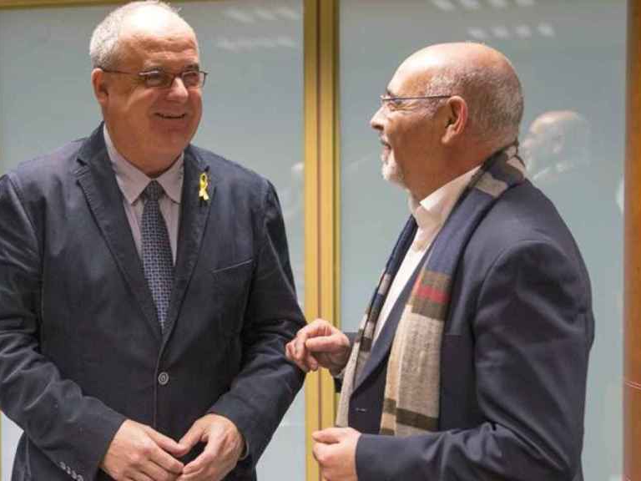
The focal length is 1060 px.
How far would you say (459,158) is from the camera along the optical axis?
74.9 inches

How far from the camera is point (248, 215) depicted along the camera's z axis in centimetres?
240

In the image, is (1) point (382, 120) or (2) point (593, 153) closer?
(1) point (382, 120)

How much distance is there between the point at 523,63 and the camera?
4.17 metres

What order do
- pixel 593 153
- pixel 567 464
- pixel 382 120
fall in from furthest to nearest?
pixel 593 153
pixel 382 120
pixel 567 464

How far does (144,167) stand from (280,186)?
2.05 m

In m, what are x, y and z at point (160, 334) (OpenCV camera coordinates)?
(-0.34, 0.20, 2.24)

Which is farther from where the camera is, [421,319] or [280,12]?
[280,12]

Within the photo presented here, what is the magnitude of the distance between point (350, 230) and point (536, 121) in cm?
85

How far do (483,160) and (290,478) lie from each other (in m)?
2.80

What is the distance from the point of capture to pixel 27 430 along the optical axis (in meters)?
2.14

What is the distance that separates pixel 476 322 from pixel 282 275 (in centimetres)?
83

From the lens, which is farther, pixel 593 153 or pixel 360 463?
pixel 593 153

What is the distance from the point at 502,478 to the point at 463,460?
0.21 ft

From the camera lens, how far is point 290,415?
4.38m

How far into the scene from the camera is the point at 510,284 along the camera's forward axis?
1.65 m

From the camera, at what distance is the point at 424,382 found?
5.77 ft

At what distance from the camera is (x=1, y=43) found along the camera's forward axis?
4542 millimetres

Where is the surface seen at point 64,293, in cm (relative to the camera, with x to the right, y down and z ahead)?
(-54, 11, 221)

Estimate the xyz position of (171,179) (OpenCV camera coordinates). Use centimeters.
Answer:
(-33, -13, 234)

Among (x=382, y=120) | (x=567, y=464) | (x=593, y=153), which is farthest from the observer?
(x=593, y=153)

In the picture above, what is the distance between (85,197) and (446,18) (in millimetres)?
2366

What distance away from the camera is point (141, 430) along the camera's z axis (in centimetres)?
212
